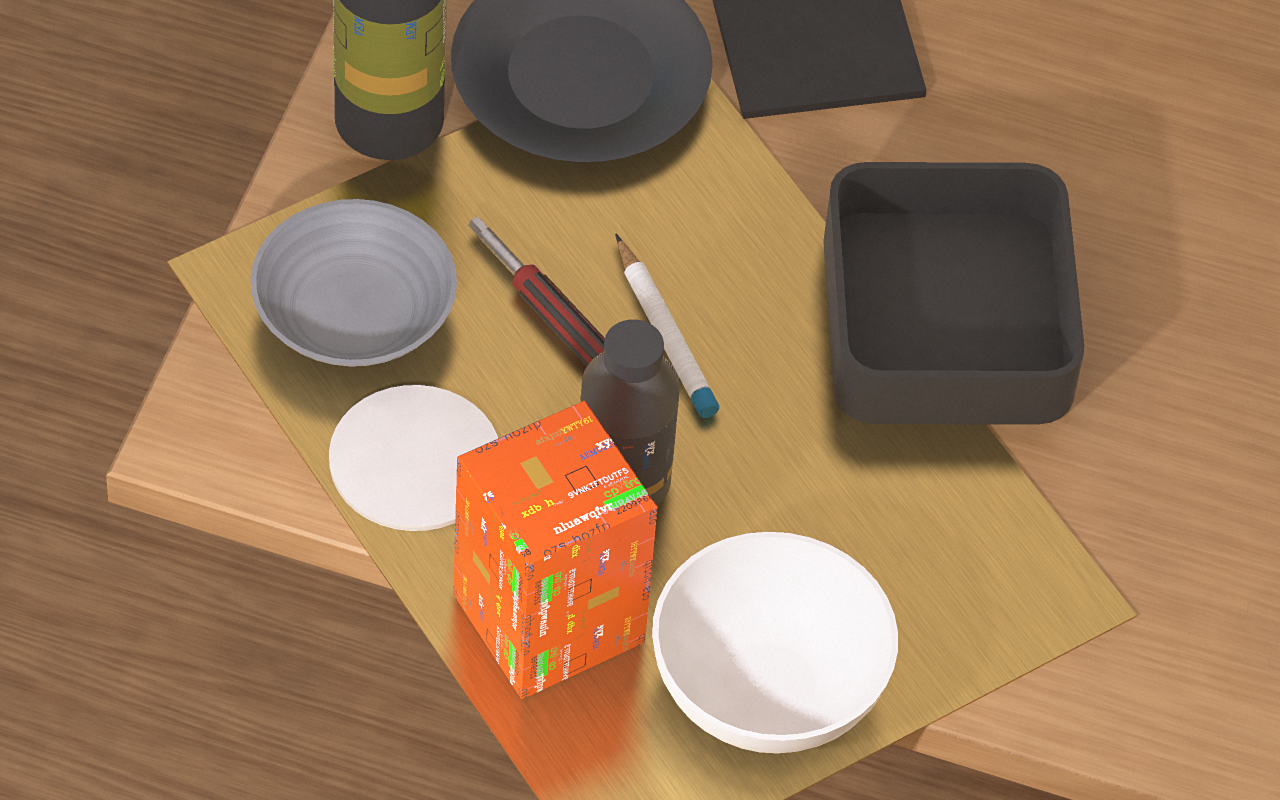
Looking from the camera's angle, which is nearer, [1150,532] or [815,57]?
[1150,532]

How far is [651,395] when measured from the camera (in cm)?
232.9

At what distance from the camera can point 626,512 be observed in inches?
88.62

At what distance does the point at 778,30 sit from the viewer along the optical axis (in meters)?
2.589

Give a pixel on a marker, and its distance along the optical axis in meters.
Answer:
[669, 333], 2.455 meters

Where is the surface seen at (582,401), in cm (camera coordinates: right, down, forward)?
(-2.8, 0.1, 228.8)

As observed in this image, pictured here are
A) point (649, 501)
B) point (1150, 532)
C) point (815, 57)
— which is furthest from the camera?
point (815, 57)

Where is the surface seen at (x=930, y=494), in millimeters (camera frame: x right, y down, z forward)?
(151, 49, 2418)

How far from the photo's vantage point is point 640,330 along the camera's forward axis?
2323 mm

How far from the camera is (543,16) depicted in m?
2.585

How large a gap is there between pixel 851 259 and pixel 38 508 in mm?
826

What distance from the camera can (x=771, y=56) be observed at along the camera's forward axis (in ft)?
8.457

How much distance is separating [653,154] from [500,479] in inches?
13.32

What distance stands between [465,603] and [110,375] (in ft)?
2.920

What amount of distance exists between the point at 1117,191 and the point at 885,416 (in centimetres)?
21.0

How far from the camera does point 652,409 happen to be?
233.2cm

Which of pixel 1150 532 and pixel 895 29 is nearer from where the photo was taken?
pixel 1150 532

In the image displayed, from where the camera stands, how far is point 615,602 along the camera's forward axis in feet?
7.568

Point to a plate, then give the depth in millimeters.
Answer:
[582,73], 2565 millimeters
